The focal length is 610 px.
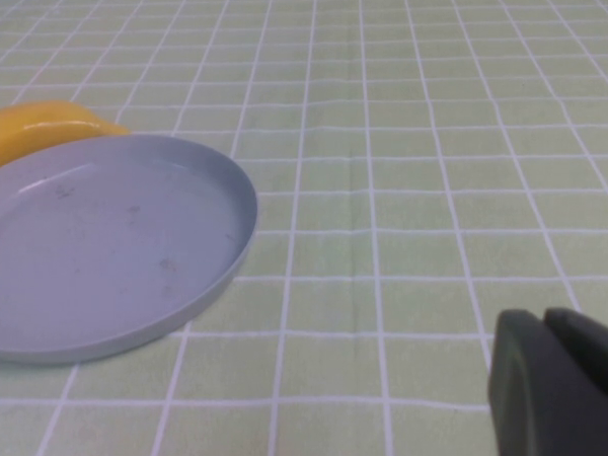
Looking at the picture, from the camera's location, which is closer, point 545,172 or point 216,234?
point 216,234

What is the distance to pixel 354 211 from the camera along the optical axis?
382mm

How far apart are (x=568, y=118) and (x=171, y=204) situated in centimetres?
30.7

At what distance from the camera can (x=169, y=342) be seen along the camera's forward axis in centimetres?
30.0

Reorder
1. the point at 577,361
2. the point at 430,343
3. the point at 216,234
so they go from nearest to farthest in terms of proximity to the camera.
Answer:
the point at 577,361 < the point at 430,343 < the point at 216,234

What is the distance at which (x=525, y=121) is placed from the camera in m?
0.468

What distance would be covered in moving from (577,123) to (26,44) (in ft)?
1.745

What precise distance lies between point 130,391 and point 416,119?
304 millimetres

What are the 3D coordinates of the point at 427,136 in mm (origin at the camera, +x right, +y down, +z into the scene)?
(91, -68, 454)

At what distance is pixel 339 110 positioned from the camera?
1.604 ft

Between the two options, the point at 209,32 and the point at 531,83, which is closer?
the point at 531,83

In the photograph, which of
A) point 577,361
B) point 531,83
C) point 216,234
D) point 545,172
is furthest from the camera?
point 531,83

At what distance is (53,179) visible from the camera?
407 mm

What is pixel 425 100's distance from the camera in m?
0.498

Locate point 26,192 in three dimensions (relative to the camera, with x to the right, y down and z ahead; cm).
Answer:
(-17.9, -2.3, 39.6)

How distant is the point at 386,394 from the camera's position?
0.908ft

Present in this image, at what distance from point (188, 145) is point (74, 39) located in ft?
1.018

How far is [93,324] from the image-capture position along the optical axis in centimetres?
31.0

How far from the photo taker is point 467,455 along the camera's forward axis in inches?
10.01

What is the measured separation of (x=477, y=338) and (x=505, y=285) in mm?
44

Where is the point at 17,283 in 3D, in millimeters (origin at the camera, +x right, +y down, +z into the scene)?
(-156, 30, 333)

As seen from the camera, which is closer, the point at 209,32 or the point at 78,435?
the point at 78,435

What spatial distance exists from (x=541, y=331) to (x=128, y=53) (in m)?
0.583
